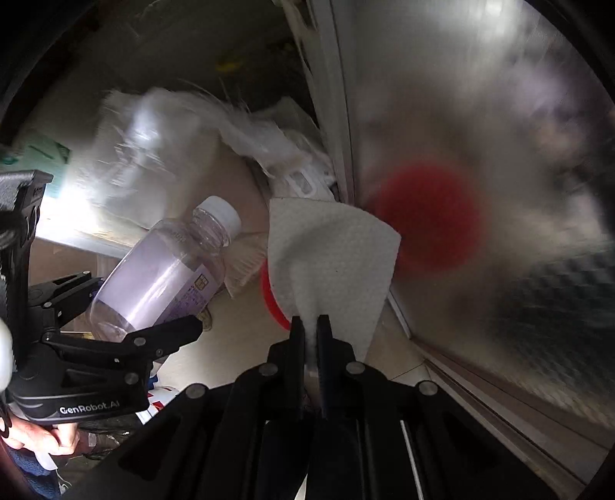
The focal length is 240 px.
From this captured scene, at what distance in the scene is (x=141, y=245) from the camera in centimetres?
12.0

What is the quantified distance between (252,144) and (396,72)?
22.0 cm

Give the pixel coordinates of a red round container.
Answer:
(273, 300)

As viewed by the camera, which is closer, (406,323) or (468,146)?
(468,146)

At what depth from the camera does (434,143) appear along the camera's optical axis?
0.381ft

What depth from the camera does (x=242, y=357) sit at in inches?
24.95

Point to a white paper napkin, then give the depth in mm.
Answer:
(331, 262), 111 mm

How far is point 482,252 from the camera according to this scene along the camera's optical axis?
131 mm

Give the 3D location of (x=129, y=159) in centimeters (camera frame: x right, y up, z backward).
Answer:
(-16.4, 9.4, -15.1)

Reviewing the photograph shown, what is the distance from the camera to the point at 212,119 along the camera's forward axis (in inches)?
8.47

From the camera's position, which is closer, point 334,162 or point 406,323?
point 334,162

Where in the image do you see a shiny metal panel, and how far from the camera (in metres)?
(500, 192), 0.086 metres

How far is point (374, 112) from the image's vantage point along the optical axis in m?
0.157

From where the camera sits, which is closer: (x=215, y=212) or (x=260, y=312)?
(x=215, y=212)

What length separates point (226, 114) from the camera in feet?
0.737

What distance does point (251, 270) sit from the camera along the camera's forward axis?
21.03 inches

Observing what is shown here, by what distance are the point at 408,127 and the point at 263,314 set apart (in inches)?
23.52

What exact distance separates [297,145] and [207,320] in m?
0.600

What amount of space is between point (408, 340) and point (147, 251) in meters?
0.567

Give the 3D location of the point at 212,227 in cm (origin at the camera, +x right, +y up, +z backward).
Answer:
(-5.6, 2.0, -12.6)
